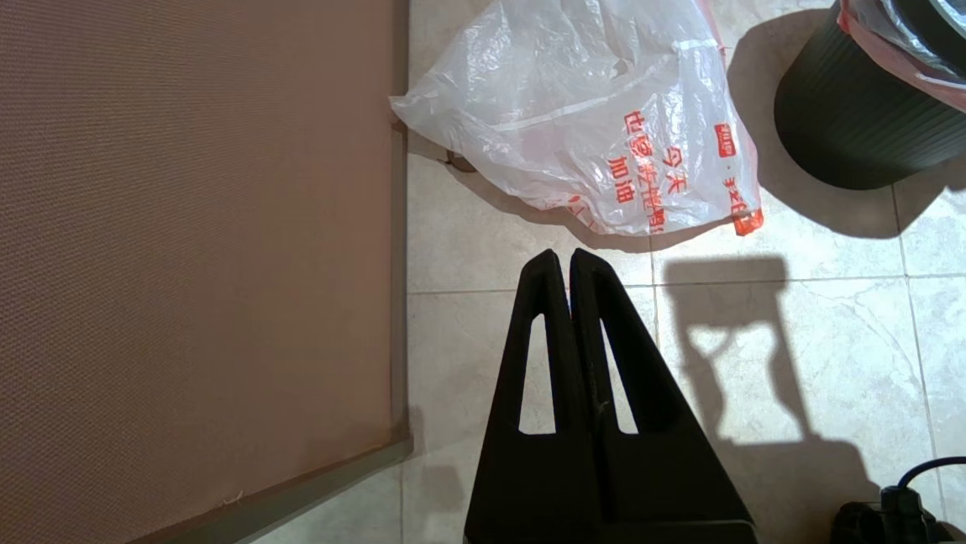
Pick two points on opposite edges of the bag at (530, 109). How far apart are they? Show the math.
Real span: about 37.9 cm
Edge pixels: (393, 109), (734, 109)
Span in the image = 734 - 393 = 341 px
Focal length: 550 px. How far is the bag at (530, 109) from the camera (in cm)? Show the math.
Depth = focal length * real span / span in the image = 550 * 37.9 / 341 = 61.1 cm
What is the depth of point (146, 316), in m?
0.275
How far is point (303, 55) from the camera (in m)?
0.438
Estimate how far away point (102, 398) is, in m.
0.252
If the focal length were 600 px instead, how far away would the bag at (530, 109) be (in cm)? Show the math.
Depth = focal length * real span / span in the image = 600 * 37.9 / 341 = 66.7 cm
